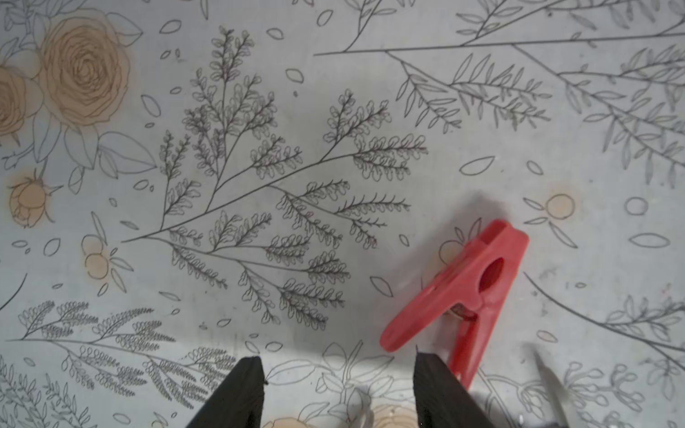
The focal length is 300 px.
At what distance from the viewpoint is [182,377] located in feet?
0.401

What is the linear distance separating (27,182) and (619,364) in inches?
8.75

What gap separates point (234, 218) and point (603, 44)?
129 millimetres

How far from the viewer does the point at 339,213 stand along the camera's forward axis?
0.349ft

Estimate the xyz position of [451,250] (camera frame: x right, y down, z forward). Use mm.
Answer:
(36, 11, 105)

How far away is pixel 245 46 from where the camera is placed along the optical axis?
0.101 metres

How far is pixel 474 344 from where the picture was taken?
0.106 meters

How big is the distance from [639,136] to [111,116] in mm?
177

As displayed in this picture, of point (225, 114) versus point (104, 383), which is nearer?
point (225, 114)

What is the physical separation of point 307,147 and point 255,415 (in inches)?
3.08

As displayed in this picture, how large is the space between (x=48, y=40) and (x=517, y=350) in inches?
7.81

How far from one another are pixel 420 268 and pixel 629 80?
3.22 inches

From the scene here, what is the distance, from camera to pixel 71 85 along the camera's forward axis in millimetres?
109

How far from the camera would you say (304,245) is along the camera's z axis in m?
0.109

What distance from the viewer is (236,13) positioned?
0.099 meters

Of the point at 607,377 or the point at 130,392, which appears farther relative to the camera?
the point at 130,392

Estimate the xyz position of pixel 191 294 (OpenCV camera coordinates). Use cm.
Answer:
(-5.8, 2.8, 11.7)

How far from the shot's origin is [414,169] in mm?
102

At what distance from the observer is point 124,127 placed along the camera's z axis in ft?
0.358

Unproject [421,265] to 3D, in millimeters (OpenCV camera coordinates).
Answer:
(27, 16, 106)

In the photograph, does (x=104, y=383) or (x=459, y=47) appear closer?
(x=459, y=47)
